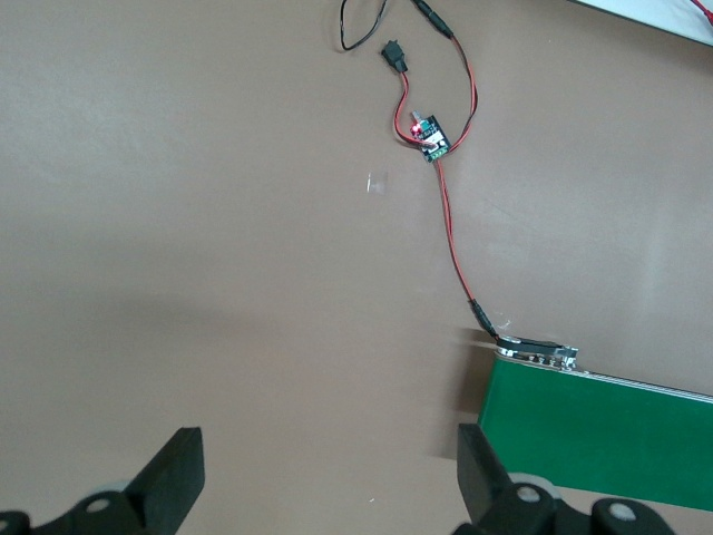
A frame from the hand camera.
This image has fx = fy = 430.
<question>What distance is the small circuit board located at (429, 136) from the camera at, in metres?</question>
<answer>About 0.544 m</answer>
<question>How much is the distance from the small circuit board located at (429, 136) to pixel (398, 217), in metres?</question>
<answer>About 0.109 m</answer>
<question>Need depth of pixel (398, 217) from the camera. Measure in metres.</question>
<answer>About 0.560 m</answer>
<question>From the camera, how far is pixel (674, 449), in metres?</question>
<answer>About 0.559 m</answer>
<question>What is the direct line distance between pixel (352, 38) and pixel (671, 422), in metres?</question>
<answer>About 0.636 m</answer>
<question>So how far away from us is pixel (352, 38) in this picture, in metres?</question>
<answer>About 0.527 m</answer>
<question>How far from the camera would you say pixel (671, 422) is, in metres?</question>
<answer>About 0.555 m</answer>
